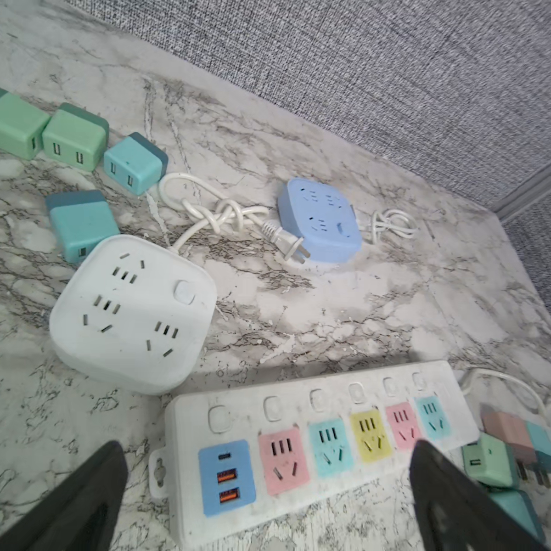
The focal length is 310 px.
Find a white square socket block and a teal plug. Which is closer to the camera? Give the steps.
White square socket block: pixel (131, 316), depth ≈ 20.6 cm
Teal plug: pixel (82, 219), depth ≈ 22.8 cm
Compare the depths: 20.6 < 22.8
Closer: white square socket block
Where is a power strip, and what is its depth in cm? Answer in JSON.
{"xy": [266, 448], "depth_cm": 20.5}
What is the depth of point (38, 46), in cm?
32.2
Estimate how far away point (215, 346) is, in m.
0.255
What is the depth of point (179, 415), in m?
0.191
